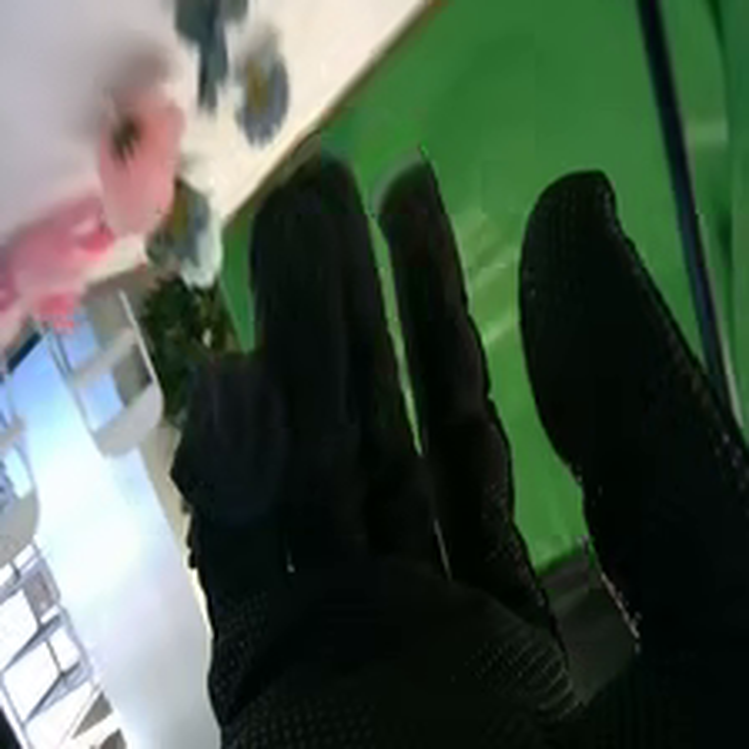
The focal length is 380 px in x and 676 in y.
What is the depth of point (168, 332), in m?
2.70
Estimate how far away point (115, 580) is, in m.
2.81
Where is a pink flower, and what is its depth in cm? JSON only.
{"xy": [138, 152], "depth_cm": 17.5}
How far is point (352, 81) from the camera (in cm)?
38.0
